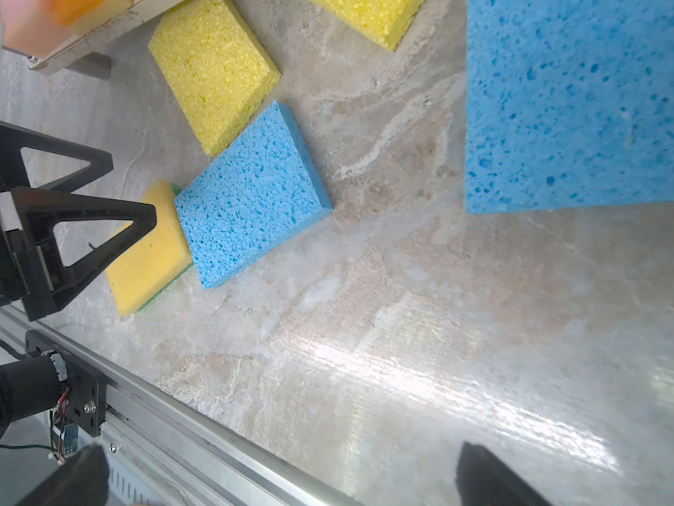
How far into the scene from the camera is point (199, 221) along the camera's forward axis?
275 mm

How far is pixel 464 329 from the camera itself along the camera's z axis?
0.676ft

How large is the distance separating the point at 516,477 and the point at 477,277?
130 mm

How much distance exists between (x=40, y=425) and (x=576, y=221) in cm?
64.1

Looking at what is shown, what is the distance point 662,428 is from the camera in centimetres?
17.2

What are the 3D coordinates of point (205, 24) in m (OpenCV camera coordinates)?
(-0.100, -0.160, 0.265)

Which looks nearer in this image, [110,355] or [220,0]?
[220,0]

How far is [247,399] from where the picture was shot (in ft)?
0.915

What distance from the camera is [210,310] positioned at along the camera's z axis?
295 mm

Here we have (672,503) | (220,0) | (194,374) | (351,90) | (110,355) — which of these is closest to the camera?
(672,503)

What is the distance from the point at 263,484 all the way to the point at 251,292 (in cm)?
14.0

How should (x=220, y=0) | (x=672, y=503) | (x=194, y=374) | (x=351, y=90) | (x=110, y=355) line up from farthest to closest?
(x=110, y=355) → (x=194, y=374) → (x=220, y=0) → (x=351, y=90) → (x=672, y=503)

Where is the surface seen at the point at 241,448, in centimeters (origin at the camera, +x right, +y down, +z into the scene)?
(-7.9, 14.8, 28.5)

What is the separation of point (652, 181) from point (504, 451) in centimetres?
13.2

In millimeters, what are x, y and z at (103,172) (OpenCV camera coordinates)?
(-193, -62, 277)

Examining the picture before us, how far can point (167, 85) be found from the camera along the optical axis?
0.310 meters

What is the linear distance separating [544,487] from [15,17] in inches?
17.54

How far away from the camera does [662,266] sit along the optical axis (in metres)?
0.171

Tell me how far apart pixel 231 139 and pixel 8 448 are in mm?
636

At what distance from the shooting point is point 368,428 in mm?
233

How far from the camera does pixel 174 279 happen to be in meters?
0.312

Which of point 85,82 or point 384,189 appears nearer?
point 384,189
